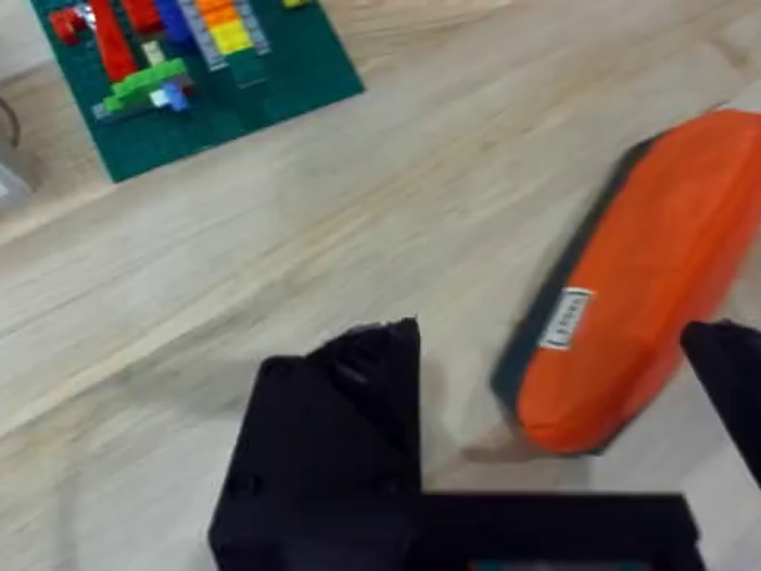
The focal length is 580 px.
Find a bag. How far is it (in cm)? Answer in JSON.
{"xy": [665, 270], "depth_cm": 27.1}
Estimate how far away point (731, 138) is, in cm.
31.8
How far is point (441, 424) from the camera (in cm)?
33.0
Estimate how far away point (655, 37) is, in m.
0.42
